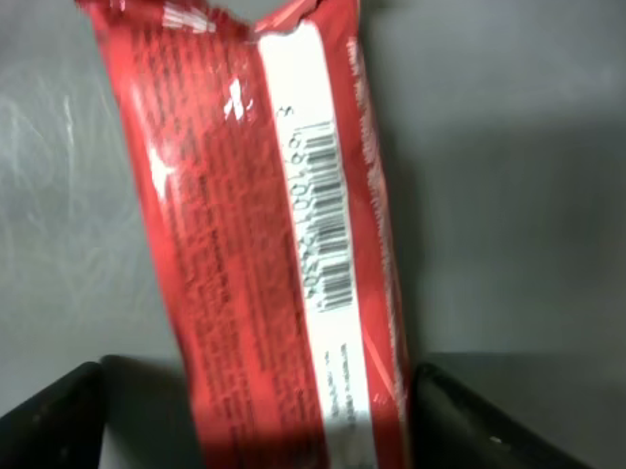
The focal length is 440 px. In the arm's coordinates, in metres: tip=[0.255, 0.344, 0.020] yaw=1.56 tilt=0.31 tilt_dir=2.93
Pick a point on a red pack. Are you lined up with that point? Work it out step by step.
Red pack: pixel (242, 95)
Spot straight below the gripper: (248, 387)
Error right in the picture ≈ -0.002 m
Error up in the picture ≈ 0.059 m
Picture right, in the arm's axes = (cos(yaw), sin(yaw)) = (cos(1.56), sin(1.56)) = (0.011, 1.000)
Picture up, in the arm's axes = (-sin(yaw), cos(yaw)) = (-1.000, 0.011)
Move = error right × picture right + error up × picture up = -0.002 × (0.011, 1.000) + 0.059 × (-1.000, 0.011) = (-0.059, -0.001) m
New position = tip + move = (0.255, 0.344) + (-0.059, -0.001) = (0.196, 0.343) m
Length of the move = √((-0.059)² + (-0.001)²) = 0.059 m
Lined up (within 0.02 m)? 0.059 ≥ 0.02, so no
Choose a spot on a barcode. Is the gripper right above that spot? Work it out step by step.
Barcode: pixel (329, 294)
Spot straight below the gripper: (248, 387)
Error right in the picture ≈ 0.014 m
Error up in the picture ≈ 0.024 m
Picture right, in the arm's axes = (cos(yaw), sin(yaw)) = (cos(1.56), sin(1.56)) = (0.011, 1.000)
Picture up, in the arm's axes = (-sin(yaw), cos(yaw)) = (-1.000, 0.011)
Move = error right × picture right + error up × picture up = 0.014 × (0.011, 1.000) + 0.024 × (-1.000, 0.011) = (-0.024, 0.014) m
New position = tip + move = (0.255, 0.344) + (-0.024, 0.014) = (0.231, 0.358) m
Length of the move = √((-0.024)² + 0.014²) = 0.028 m
Lined up (within 0.02 m)? 0.028 ≥ 0.02, so no
